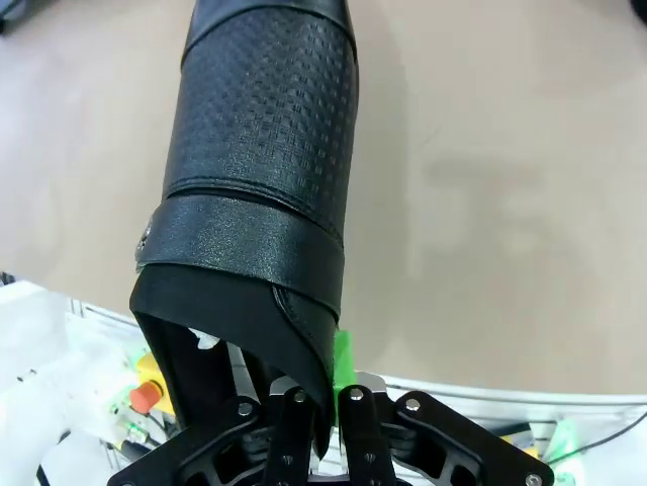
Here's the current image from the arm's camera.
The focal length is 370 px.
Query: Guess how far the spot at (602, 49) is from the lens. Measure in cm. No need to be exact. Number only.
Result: 18
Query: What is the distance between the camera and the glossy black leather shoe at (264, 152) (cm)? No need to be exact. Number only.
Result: 10
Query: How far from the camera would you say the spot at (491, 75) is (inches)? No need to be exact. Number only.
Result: 8
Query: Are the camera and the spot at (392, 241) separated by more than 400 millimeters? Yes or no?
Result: No
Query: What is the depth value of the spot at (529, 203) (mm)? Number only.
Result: 225
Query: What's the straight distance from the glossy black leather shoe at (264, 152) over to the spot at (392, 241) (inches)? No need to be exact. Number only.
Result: 7
